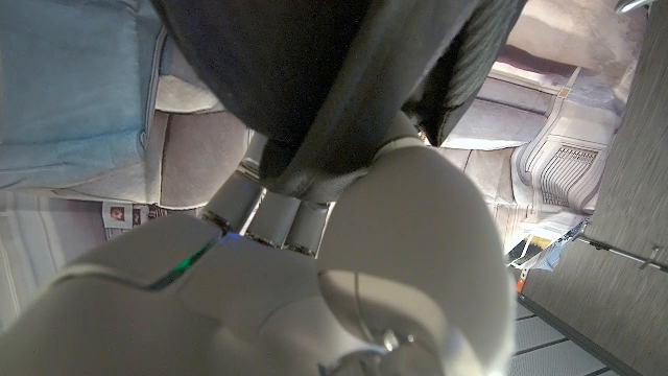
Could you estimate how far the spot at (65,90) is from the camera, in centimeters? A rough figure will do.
I'd estimate 39 centimeters.
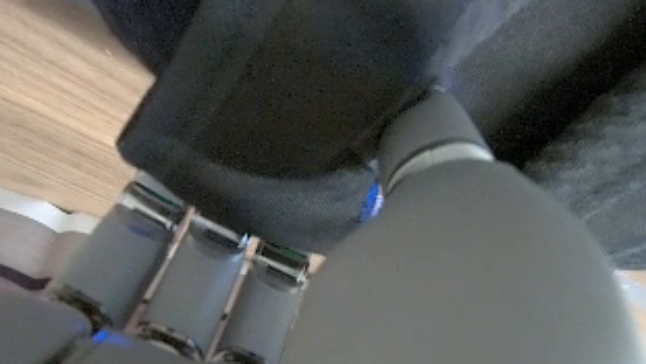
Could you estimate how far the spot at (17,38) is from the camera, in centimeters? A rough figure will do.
I'd estimate 20 centimeters.
